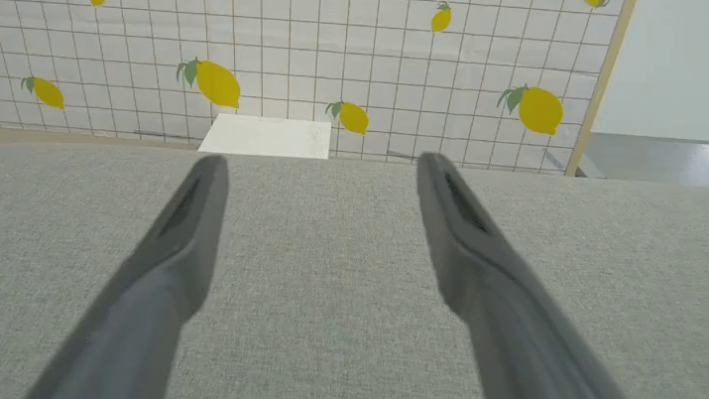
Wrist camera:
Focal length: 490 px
Given point x=431, y=50 and point x=661, y=55, return the one farther from the camera.
point x=661, y=55

Given point x=282, y=318 and point x=577, y=148, return the one farther from the camera.
point x=577, y=148

Given point x=475, y=83 and point x=632, y=365, return the one farther from the camera.
point x=475, y=83

What depth would a depth sensor at the camera report for point x=530, y=13? Roughly is fine. Write numbers in words.
eighty centimetres

